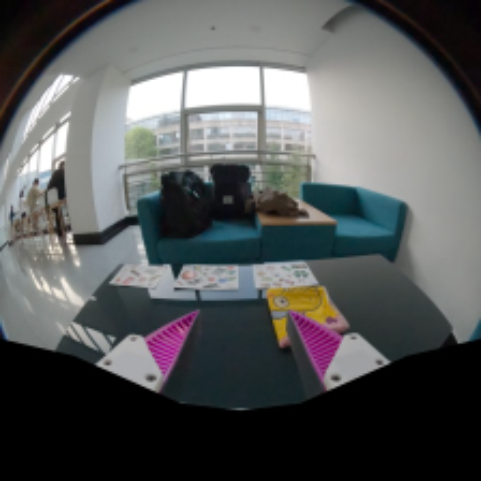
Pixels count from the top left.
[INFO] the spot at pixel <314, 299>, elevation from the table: 2.1 cm.
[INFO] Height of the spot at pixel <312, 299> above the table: 2.2 cm.
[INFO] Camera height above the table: 35.4 cm.
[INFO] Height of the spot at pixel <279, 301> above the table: 2.6 cm.
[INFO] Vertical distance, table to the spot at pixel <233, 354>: 0.0 cm.
